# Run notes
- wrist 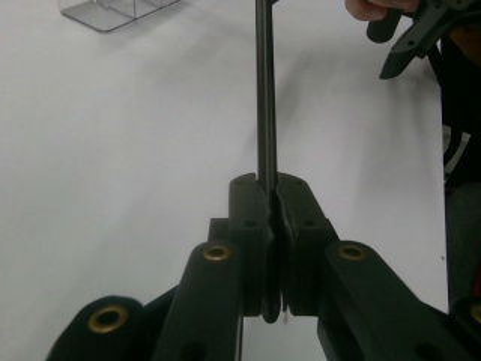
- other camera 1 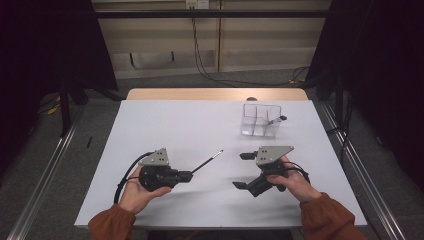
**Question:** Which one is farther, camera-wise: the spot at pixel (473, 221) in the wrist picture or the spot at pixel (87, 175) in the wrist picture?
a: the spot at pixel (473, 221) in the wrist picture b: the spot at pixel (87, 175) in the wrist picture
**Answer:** a: the spot at pixel (473, 221) in the wrist picture

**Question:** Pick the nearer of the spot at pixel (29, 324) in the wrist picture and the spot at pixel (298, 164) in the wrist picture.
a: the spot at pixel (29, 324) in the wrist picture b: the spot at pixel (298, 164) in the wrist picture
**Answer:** a: the spot at pixel (29, 324) in the wrist picture

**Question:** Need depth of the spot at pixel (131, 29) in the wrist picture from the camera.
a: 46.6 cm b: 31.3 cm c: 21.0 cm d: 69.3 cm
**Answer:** b: 31.3 cm

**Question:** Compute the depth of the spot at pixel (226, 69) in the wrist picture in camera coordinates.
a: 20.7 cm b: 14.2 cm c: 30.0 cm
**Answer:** c: 30.0 cm

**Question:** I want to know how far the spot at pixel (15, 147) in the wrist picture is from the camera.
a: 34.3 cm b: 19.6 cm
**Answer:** b: 19.6 cm

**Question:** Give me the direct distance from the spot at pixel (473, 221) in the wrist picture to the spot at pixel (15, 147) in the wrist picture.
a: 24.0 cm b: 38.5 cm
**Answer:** b: 38.5 cm

